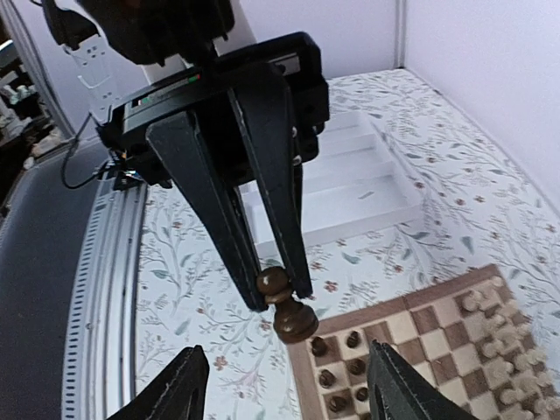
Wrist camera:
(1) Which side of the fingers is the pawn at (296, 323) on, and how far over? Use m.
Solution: 0.004 metres right
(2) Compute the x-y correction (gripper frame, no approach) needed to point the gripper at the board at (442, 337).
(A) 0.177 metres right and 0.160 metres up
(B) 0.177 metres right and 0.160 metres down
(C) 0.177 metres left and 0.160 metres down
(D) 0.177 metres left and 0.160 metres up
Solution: B
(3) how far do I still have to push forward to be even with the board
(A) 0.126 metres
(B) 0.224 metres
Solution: A
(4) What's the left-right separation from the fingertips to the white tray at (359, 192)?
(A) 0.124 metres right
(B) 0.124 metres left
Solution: A
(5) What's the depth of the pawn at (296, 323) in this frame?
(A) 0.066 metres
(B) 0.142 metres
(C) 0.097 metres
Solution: C
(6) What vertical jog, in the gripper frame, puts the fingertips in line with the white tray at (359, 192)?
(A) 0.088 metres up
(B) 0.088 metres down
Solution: B
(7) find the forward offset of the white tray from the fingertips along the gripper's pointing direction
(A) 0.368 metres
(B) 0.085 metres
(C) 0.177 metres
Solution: A
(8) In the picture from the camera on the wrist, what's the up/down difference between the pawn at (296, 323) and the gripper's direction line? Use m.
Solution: 0.010 metres up
